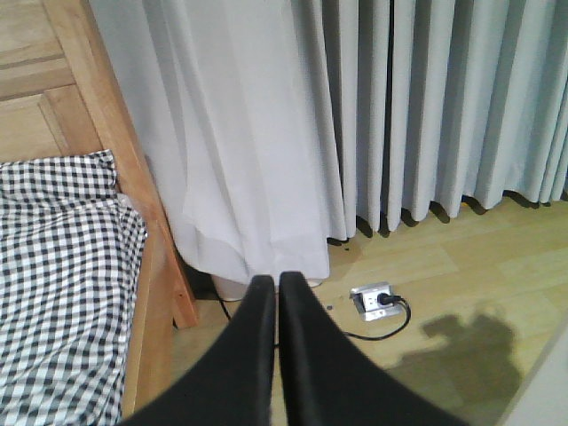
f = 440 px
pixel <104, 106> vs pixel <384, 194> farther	Pixel <384, 194>
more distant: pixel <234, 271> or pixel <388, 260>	Pixel <388, 260>
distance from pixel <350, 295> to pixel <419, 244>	33 centimeters
